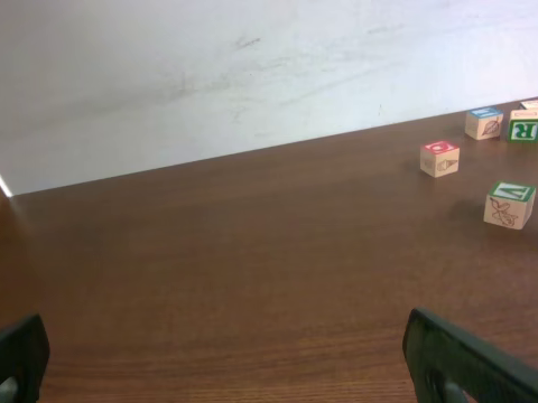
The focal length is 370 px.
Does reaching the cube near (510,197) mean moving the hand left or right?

I'd say right.

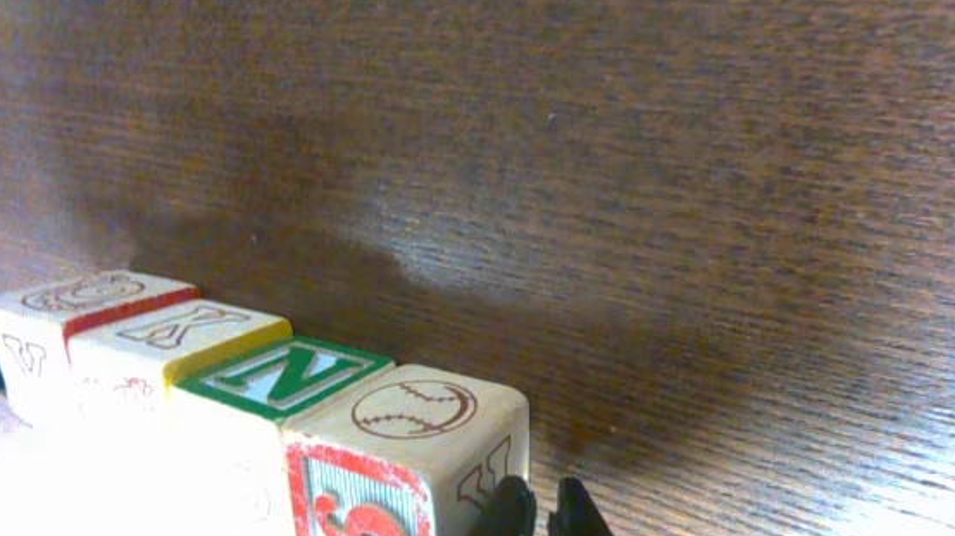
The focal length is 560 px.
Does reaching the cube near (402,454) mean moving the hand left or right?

I'd say left.

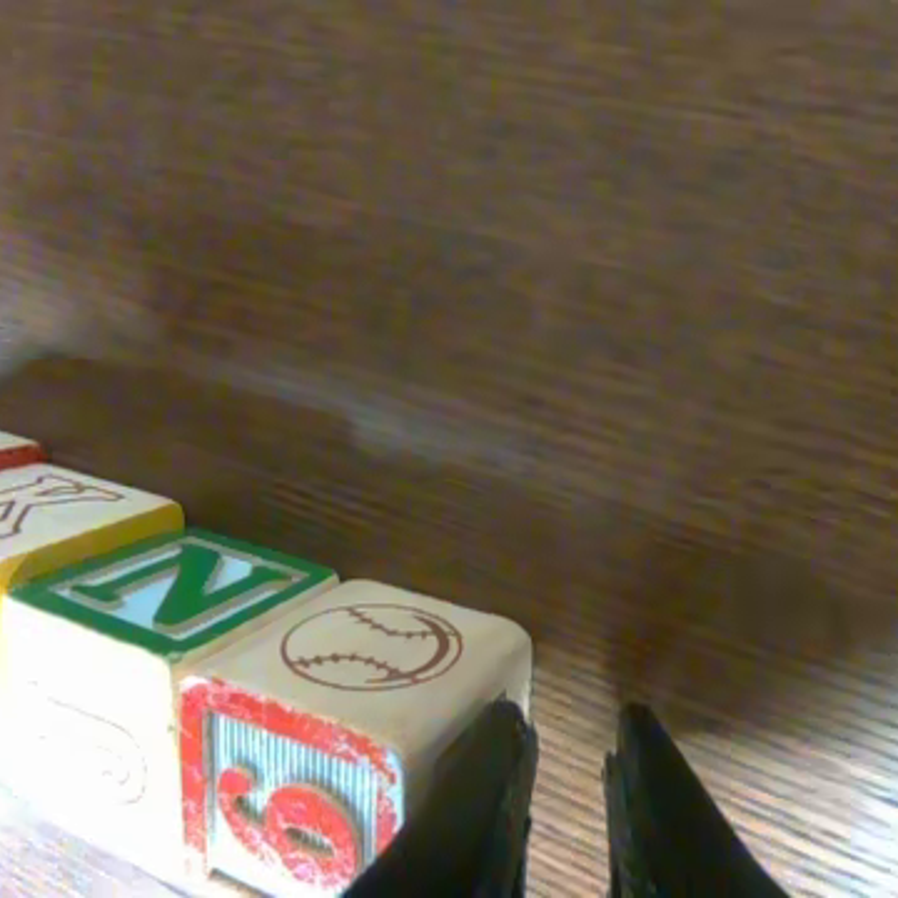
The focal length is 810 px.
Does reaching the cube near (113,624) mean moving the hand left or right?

I'd say left.

